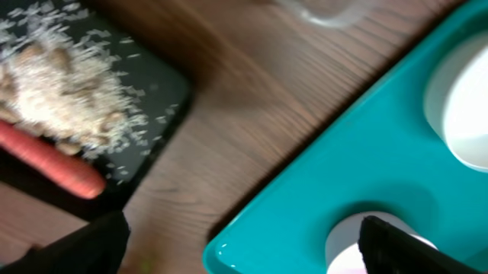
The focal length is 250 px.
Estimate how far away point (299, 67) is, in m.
0.221
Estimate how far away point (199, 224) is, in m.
0.305
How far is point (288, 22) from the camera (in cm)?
20.5
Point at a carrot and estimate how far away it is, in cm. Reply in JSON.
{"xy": [69, 171], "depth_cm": 23.9}
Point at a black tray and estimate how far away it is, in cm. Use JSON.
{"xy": [153, 77], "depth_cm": 22.1}
